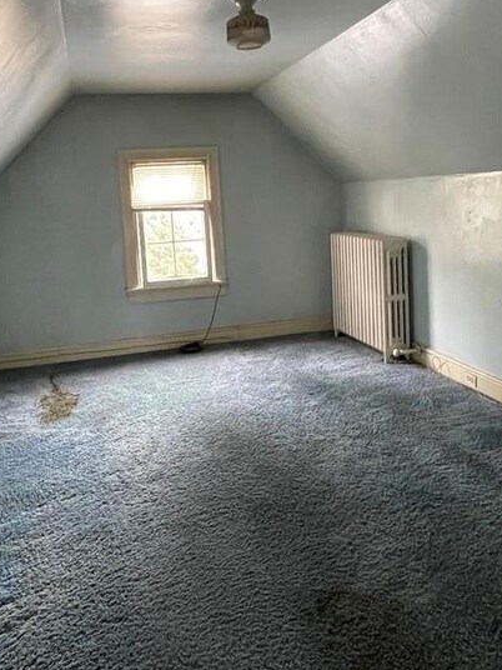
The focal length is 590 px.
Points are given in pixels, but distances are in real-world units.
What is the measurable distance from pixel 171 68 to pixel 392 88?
1.55 m

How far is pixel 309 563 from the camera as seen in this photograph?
2.26 m

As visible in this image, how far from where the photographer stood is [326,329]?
5.70m

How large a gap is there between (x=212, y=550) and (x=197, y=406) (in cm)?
160

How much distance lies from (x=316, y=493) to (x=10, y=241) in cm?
342

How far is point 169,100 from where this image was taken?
4.94 metres

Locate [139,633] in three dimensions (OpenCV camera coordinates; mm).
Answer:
(-347, 919, 1981)

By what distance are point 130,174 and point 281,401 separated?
8.00ft

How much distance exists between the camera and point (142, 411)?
3883 millimetres

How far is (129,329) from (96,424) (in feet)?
5.46

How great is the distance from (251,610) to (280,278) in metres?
3.77

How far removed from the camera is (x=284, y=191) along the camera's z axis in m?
5.37

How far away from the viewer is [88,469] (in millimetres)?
3127

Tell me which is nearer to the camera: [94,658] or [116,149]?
[94,658]

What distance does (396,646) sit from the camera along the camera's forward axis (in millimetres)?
1856

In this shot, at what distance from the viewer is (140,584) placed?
7.26 feet

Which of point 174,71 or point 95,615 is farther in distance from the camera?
point 174,71

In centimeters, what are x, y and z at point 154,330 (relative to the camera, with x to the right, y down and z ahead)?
(-86, -5, 533)

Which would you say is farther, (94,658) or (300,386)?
(300,386)

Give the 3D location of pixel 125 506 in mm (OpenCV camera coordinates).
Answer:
(-554, 749, 2746)

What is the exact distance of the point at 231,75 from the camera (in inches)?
167

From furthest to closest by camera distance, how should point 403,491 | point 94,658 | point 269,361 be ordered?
point 269,361
point 403,491
point 94,658

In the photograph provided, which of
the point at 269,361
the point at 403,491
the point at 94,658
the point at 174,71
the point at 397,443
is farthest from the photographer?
the point at 269,361
